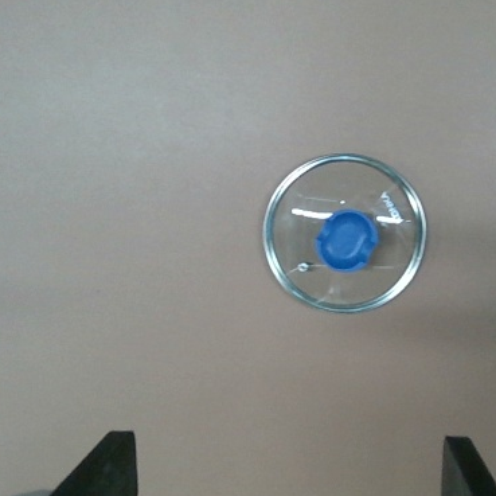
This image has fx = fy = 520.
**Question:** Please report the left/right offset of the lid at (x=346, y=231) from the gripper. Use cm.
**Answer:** right 3.2

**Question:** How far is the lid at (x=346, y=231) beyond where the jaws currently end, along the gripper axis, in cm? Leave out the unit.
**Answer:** 35.1

